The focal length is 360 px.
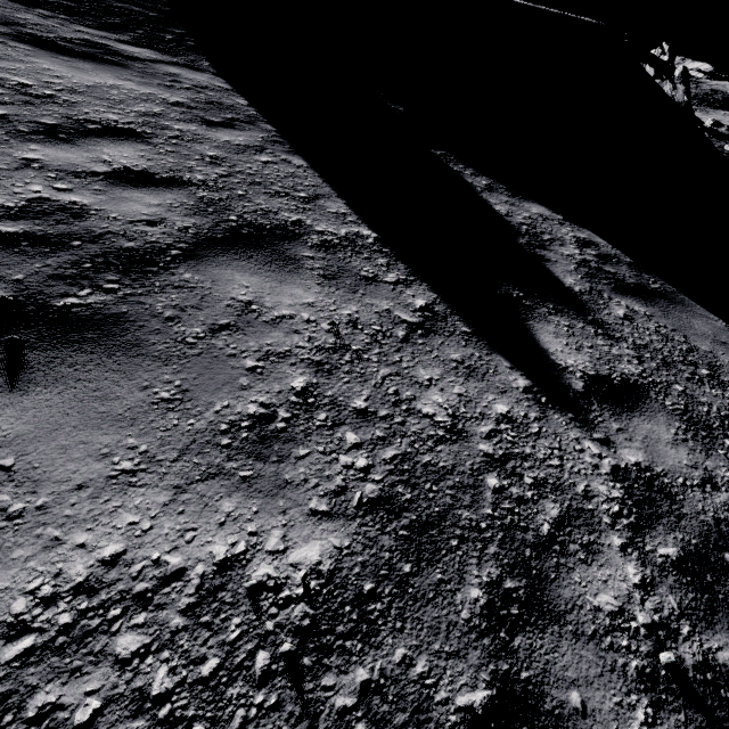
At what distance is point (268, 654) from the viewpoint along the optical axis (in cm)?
116

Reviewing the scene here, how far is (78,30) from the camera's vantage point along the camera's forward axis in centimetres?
624

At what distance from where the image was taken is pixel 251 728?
1.03m

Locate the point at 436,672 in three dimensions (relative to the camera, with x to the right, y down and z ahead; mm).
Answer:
(246, 1047, 1238)

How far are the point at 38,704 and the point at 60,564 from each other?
0.35 m

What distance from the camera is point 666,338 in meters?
3.59

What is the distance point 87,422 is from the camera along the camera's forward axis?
1537 millimetres

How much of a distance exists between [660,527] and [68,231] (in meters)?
3.91

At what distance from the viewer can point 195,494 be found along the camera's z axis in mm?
1442

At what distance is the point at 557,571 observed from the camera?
1.61 m

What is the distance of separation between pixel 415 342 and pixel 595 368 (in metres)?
1.51

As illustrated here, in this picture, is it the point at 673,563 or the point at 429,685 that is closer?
the point at 429,685

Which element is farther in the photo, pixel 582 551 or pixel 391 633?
pixel 582 551

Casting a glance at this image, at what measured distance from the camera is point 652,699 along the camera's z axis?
1350 millimetres

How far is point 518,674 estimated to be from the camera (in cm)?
130

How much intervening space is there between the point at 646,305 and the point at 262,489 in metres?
4.50

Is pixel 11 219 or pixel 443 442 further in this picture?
pixel 11 219

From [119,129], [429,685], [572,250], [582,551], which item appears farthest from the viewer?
[572,250]

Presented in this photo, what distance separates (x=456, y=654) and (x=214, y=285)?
2.29 m

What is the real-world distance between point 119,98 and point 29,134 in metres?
1.62

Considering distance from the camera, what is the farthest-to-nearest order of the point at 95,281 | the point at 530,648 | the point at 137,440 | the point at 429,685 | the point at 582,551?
1. the point at 95,281
2. the point at 582,551
3. the point at 137,440
4. the point at 530,648
5. the point at 429,685

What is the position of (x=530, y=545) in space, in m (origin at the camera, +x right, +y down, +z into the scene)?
(0.76, 0.82, 1.66)

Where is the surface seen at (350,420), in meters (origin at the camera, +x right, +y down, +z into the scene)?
(-0.07, 0.29, 1.89)
